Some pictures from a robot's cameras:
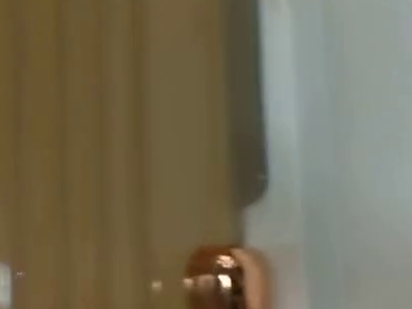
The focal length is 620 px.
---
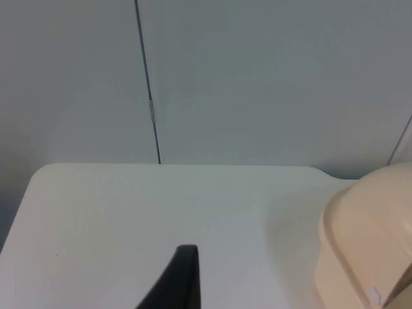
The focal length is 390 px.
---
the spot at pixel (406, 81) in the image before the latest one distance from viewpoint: 252 millimeters
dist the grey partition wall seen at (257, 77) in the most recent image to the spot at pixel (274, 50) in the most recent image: 48 millimeters
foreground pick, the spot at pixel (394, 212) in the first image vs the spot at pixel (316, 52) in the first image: the spot at pixel (316, 52) in the first image
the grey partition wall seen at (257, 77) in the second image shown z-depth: 559 millimeters
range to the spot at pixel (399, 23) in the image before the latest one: 257 millimeters
